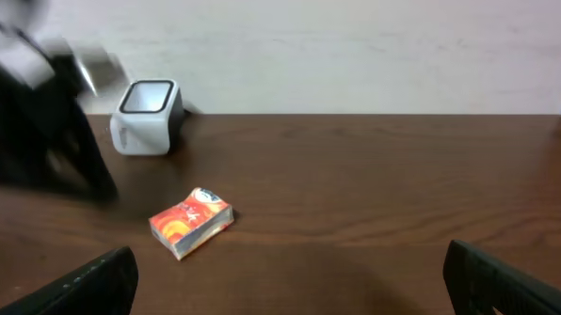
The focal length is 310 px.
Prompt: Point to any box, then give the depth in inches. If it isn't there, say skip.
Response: (191, 223), 11.9 in

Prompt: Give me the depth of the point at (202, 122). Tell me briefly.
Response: Maybe 22.5 in.

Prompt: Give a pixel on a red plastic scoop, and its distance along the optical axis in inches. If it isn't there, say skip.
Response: skip

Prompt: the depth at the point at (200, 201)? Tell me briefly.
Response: 12.8 in from the camera.

